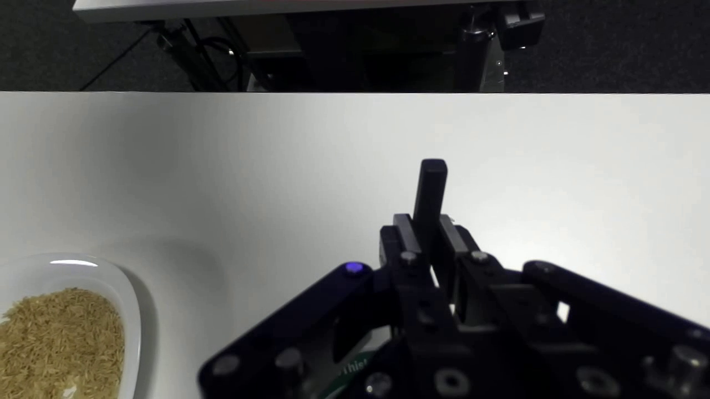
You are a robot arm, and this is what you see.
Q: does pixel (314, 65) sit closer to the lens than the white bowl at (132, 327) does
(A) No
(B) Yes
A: (A)
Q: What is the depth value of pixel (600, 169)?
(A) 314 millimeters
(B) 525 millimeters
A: (A)
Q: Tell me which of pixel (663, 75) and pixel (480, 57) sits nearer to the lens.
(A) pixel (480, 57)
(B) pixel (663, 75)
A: (A)
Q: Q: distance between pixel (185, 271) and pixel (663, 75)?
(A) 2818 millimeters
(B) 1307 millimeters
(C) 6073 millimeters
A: (B)
